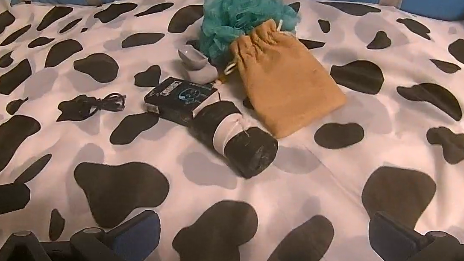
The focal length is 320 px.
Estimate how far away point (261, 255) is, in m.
0.238
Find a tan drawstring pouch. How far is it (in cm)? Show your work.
Location: (290, 92)
Edge pixels: (248, 96), (314, 57)
Apparent size = sqrt((314 - 248)^2 + (96 - 57)^2) = 77 px
Real size ≈ 8.5 cm
Distance from the camera = focal length * real size / apparent size = 320 * 8.5 / 77 = 35.3 cm
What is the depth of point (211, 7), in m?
0.375
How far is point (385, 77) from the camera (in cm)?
37.5
